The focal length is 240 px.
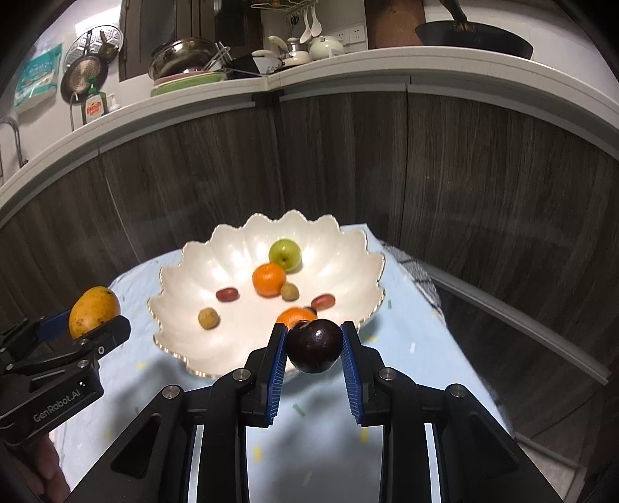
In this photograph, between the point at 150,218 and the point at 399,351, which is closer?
the point at 399,351

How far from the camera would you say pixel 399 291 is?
11.80 inches

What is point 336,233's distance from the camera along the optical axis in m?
0.340

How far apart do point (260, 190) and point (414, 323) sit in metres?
0.530

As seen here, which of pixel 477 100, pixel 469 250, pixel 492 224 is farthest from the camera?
pixel 469 250

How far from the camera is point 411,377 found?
20.5 cm

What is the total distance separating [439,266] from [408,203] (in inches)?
5.12

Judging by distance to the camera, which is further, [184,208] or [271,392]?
[184,208]

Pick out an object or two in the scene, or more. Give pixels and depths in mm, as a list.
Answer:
- green apple (284, 255): 329 mm
- dark purple plum (313, 344): 102 mm

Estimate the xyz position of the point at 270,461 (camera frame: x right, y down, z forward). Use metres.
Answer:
(-0.037, 0.170, 0.153)

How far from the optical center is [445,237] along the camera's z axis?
0.362 m

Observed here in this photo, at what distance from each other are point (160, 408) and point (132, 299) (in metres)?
0.387

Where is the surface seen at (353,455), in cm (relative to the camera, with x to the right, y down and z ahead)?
(3.5, 16.1, 15.3)

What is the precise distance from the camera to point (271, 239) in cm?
37.6

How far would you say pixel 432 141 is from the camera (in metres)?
0.298

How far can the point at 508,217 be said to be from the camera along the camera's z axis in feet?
0.841

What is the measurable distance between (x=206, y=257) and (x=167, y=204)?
0.245 m

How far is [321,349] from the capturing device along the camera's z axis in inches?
3.99
